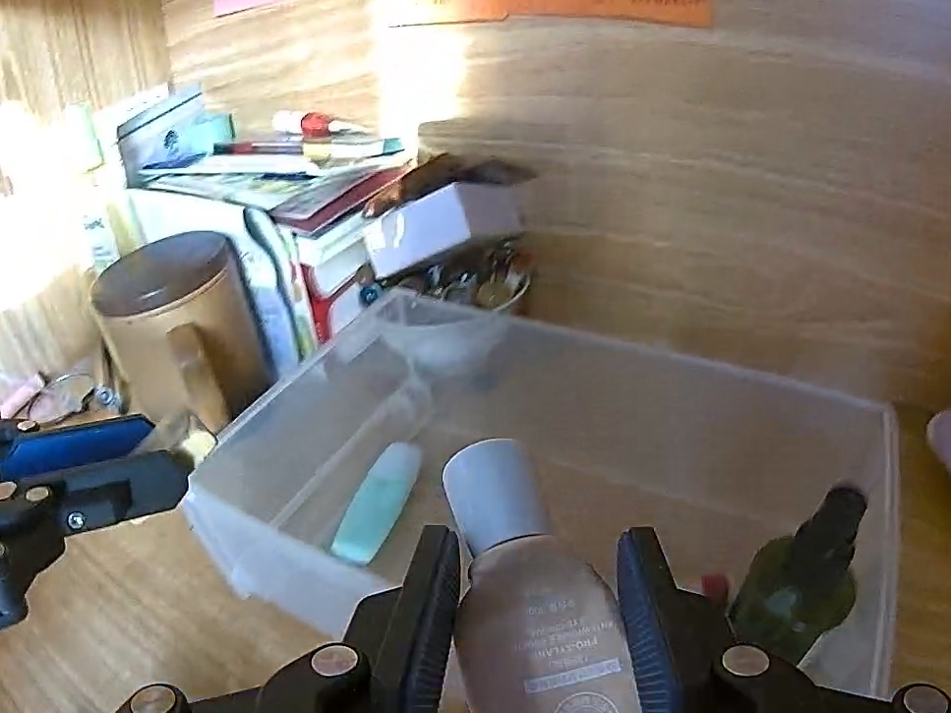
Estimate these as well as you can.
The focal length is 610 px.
1. Does `assert z(the brown cup) >= z(the white cap at [492, 488])` pass, with z the distance along the camera's optical axis?
Yes
2. If I pad the canvas so the brown cup ends up centred, which side needs no padding, right or left?
Right
3. Compared with the right side of the image, does the left side show more or less of the brown cup?
More
4. In a depth map coloured red for near and blue for far, would the white cap at [492, 488] be bluer than the brown cup?
No
5. Turn the image a quarter turn counterclockwise. Which of the brown cup or the white cap at [492, 488] would then be further right?
The white cap
